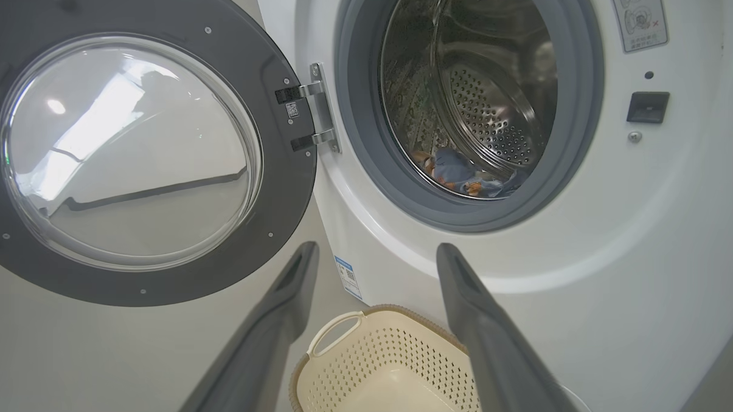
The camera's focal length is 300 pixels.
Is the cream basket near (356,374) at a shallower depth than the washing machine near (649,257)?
no
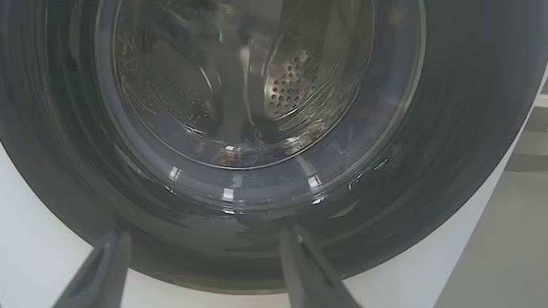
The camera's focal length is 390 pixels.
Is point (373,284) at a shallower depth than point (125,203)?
no
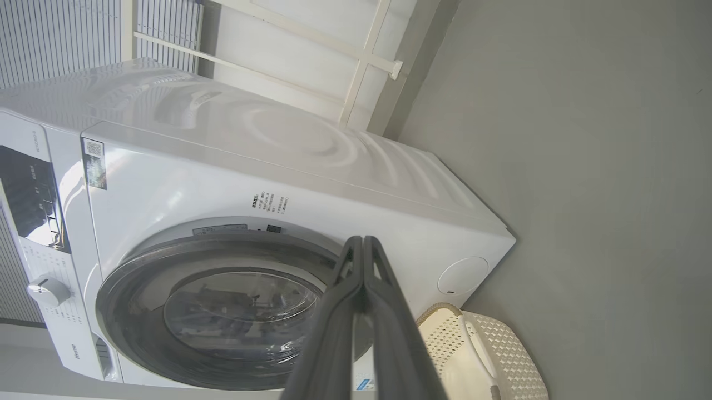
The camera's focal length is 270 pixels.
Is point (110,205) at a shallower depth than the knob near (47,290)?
yes
